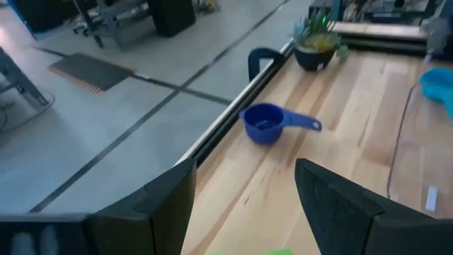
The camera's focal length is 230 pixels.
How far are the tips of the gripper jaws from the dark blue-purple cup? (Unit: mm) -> 352 millimeters.
